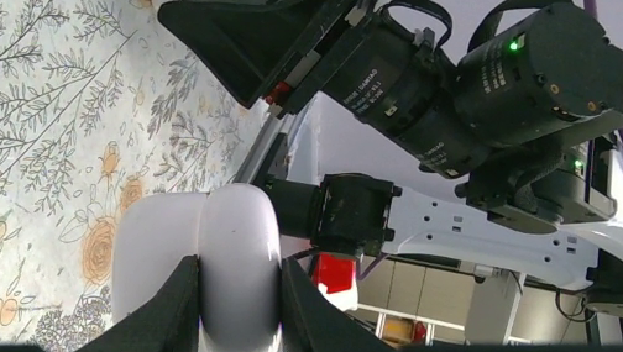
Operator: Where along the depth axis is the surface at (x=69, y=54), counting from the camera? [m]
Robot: roughly 0.255 meters
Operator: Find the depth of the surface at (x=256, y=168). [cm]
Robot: roughly 58.4 centimeters
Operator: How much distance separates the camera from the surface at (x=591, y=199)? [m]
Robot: roughly 0.348 meters
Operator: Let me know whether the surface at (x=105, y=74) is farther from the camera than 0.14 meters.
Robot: yes
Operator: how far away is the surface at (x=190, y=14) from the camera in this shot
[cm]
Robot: roughly 30.3 centimeters
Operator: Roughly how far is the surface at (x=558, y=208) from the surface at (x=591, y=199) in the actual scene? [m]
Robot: roughly 0.023 meters
